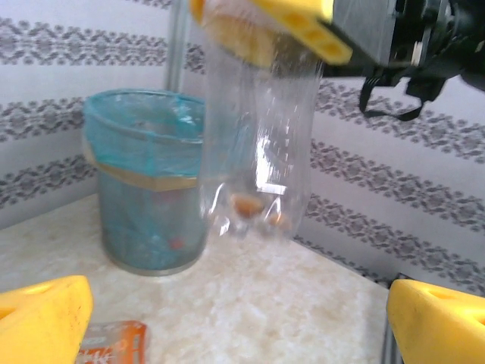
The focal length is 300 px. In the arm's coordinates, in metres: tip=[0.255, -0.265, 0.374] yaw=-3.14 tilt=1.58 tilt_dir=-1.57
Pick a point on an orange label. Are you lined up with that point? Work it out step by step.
Orange label: at (114, 341)
Where the gripper would land if it went straight down: below the image
Offset right in the image: about -0.094 m
Offset up in the image: about 0.168 m
Image right, in the arm's axes = (cos(yaw), sin(yaw)) = (cos(-3.14), sin(-3.14)) = (-1.000, -0.002)
Image up, in the arm's axes = (-sin(yaw), cos(yaw)) = (0.002, -1.000)
Move = offset right * image right + offset up * image up = -0.094 * (-1.000, -0.002) + 0.168 * (0.002, -1.000) = (0.094, -0.168) m
Goal = tip + move = (0.255, -0.265) + (0.094, -0.168) = (0.349, -0.433) m
Length of the move = sqrt(0.094^2 + (-0.168)^2) = 0.193 m
Lined up (within 0.02 m)? 0.193 >= 0.02, so no
